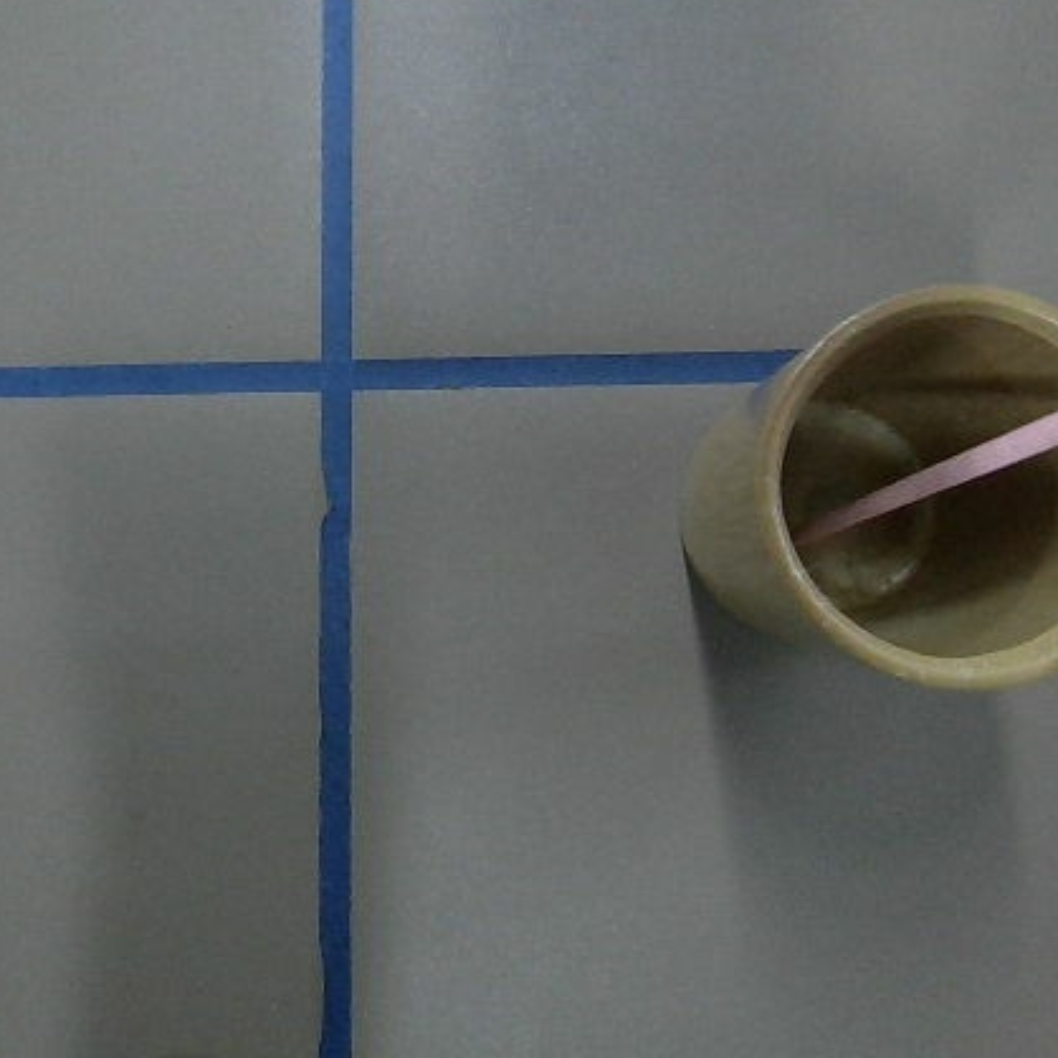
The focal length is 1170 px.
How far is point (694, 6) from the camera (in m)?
0.38
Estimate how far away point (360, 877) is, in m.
0.36
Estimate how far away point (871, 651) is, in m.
0.23
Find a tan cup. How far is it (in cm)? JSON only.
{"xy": [990, 583], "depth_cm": 29.6}
